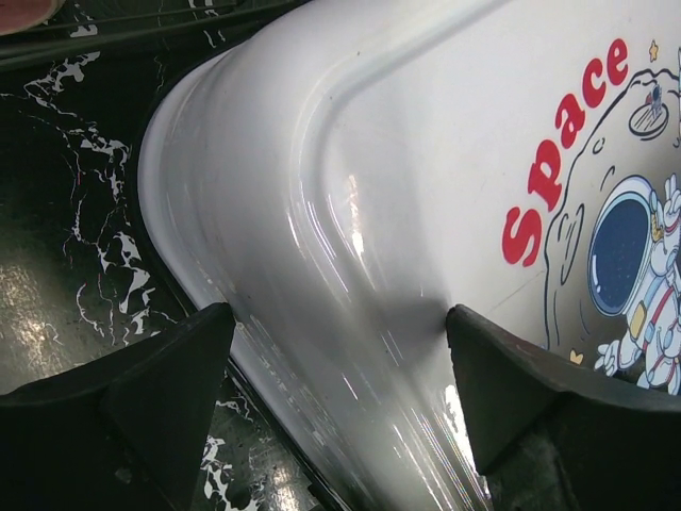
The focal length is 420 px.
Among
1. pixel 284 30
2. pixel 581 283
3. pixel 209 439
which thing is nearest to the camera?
pixel 284 30

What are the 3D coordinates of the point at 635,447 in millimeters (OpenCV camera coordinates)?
(38, 25, 53)

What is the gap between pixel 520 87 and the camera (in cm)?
16.1

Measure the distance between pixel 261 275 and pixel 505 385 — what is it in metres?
0.076

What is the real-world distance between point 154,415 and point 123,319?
0.242 m

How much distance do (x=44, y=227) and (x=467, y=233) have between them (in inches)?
10.56

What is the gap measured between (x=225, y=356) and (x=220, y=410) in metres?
0.237

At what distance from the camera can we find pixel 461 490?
0.166 m

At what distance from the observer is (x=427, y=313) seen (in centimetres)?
14.6

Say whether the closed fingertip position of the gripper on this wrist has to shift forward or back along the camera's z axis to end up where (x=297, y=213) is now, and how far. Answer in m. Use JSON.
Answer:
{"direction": "back", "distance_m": 0.033}

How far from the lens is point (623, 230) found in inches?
8.81

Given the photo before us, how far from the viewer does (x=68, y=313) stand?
28.3 cm

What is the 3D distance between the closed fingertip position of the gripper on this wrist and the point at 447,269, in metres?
0.043

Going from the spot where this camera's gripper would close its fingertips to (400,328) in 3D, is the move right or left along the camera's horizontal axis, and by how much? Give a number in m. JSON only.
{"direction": "right", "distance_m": 0.022}

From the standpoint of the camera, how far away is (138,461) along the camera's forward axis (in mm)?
84

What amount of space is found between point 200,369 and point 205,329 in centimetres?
1.2

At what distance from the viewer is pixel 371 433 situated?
0.503 feet

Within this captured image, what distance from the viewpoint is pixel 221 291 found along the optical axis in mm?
155

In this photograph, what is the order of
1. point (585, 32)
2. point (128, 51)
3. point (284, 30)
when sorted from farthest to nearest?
1. point (128, 51)
2. point (585, 32)
3. point (284, 30)

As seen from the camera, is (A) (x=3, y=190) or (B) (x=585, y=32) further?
(A) (x=3, y=190)

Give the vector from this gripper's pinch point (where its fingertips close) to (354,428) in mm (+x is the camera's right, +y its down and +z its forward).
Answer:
(7, 44, 5)

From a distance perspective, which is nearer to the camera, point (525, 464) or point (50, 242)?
point (525, 464)

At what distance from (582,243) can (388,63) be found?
138mm

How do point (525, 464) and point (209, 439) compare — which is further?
point (209, 439)

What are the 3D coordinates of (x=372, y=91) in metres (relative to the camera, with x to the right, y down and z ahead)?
(0.009, -0.051, 0.125)

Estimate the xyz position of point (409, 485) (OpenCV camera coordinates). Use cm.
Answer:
(2.7, 9.0, 16.4)

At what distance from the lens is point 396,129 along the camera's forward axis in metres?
0.132
